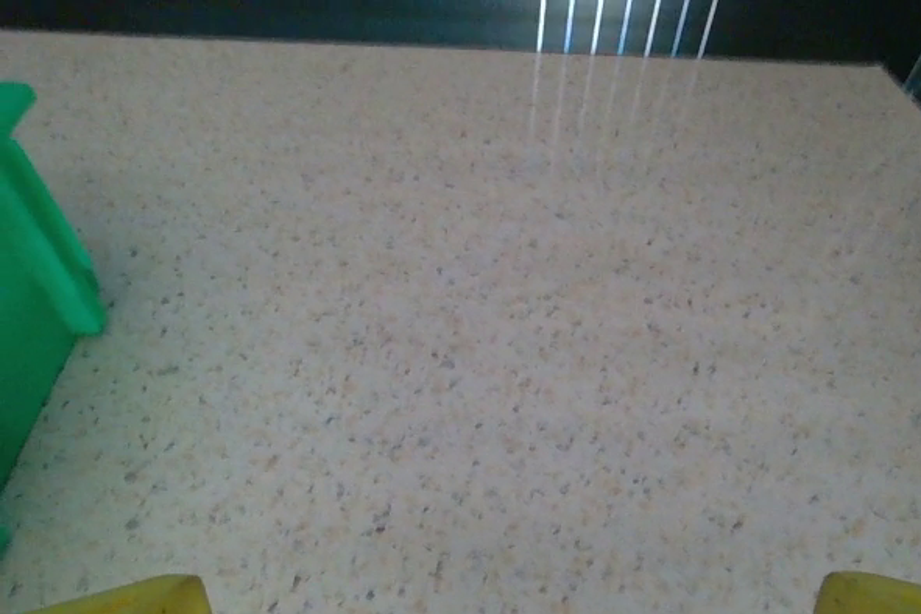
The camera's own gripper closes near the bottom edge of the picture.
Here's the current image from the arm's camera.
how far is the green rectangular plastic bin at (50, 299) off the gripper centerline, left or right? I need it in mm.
The lateral move that lines the hand up with the green rectangular plastic bin at (50, 299) is 158 mm left.

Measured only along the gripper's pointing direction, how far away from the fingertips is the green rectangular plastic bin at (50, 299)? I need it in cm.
The forward distance from the fingertips along the tool axis to the green rectangular plastic bin at (50, 299) is 13.1 cm.

